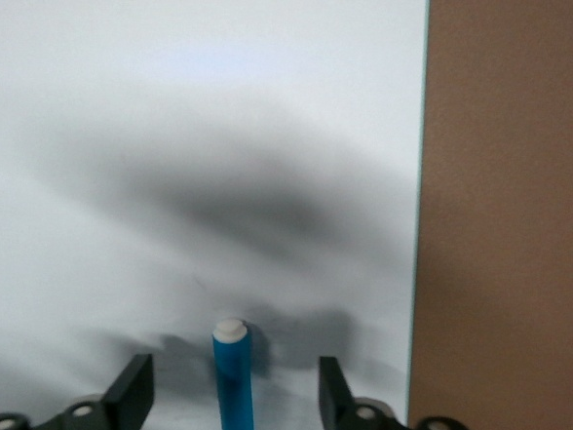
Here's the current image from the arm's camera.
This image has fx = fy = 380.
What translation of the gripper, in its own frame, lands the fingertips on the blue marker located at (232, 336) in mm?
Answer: 3 mm left, 15 mm up, 3 mm forward
